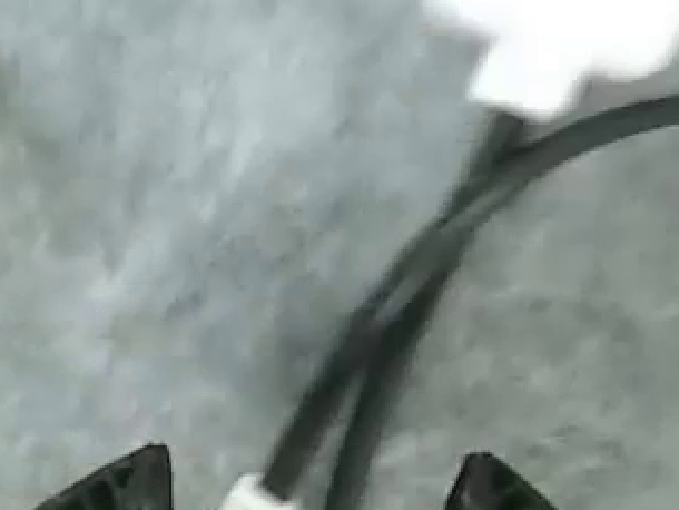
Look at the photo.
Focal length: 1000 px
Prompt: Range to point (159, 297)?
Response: It's roughly 14.3 centimetres from the lens.

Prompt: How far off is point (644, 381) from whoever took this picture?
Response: 15.9 centimetres.

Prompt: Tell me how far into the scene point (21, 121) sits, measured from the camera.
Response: 13.4 centimetres, roughly.

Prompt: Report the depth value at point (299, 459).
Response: Looks like 14.2 centimetres.

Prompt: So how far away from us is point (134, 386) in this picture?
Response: Close to 14.5 centimetres.

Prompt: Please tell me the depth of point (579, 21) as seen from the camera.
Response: 12.7 centimetres or so.

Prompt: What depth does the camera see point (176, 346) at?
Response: That's 14.5 centimetres.

